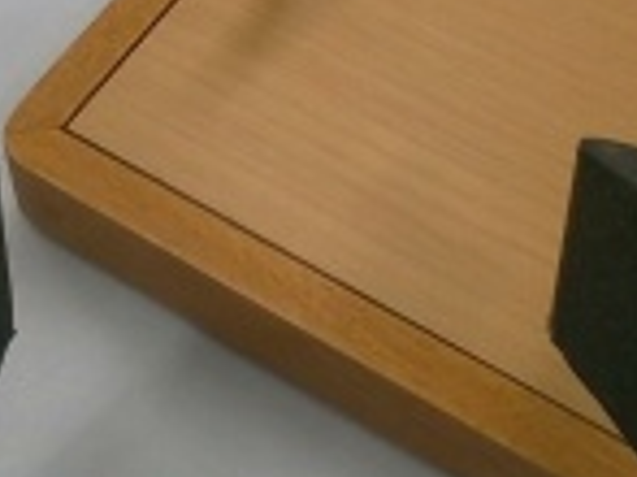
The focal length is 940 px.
Q: What distance is there between the surface at (543, 218) and the board near (604, 114)?
A: Approx. 2.4 cm.
Q: What is the distance between the surface at (266, 457) and the surface at (301, 171), measured point to point?
A: Approx. 4.3 cm.
Q: Guess how far the board near (604, 114) is from the lens.
A: Approx. 15.4 cm.
Q: i need the depth for the surface at (266, 457)
A: Approx. 14.1 cm.
Q: what depth is the surface at (487, 318) at
A: Approx. 13.4 cm.
Q: Taking 10 cm as the threshold, is the surface at (140, 80) beyond it from the camera? Answer yes or no.
A: Yes.
Q: How far away from the viewer does the surface at (543, 218) sit?
A: Approx. 14.2 cm.
Q: Distance of the surface at (54, 422) relative to the surface at (140, 80)?
A: Approx. 5.5 cm.
